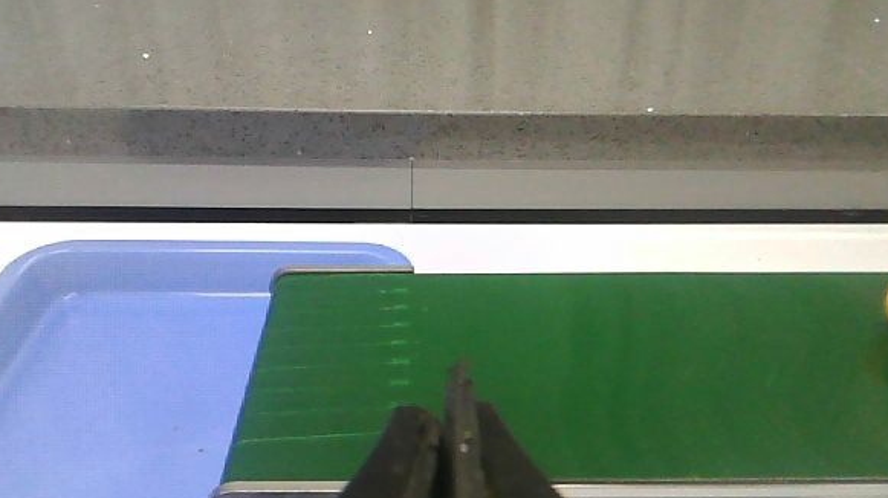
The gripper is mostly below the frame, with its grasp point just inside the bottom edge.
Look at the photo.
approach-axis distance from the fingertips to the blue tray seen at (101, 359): 12.3 in.
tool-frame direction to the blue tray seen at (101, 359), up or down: Down.
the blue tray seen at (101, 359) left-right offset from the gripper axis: Left 7.8 in.
